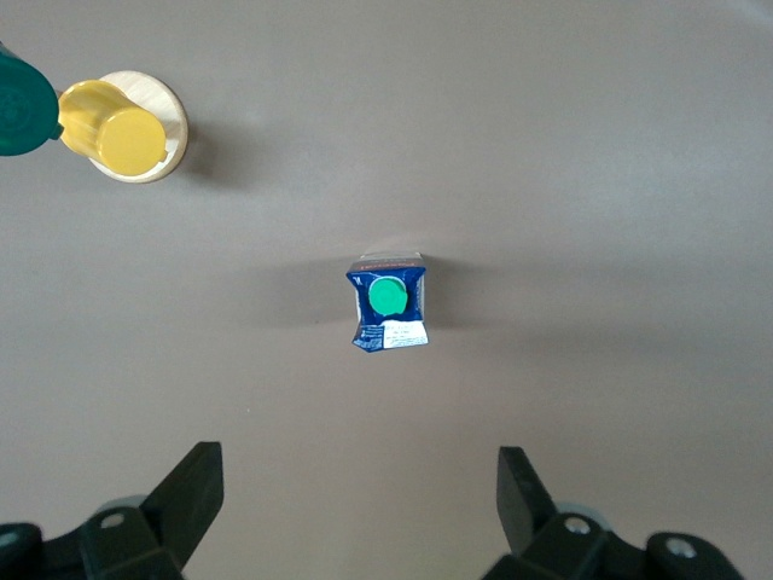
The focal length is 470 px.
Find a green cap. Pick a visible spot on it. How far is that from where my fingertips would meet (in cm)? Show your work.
Where the fingertips would meet: pixel (360, 472), depth ≈ 16.4 cm
Green cap: pixel (388, 295), depth ≈ 40.2 cm
Ahead = object depth − fingertip depth = 40.2 − 16.4 = 23.8 cm
Right of the fingertips ≈ 0.9 cm
Down from the fingertips ≈ -6.2 cm
Straight-line distance = √(ahead² + right² + down²) = √(23.8² + 0.9² + (-6.2)²) = 24.6 cm
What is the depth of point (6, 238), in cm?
60.3
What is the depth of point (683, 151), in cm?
57.4
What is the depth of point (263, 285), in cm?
60.9
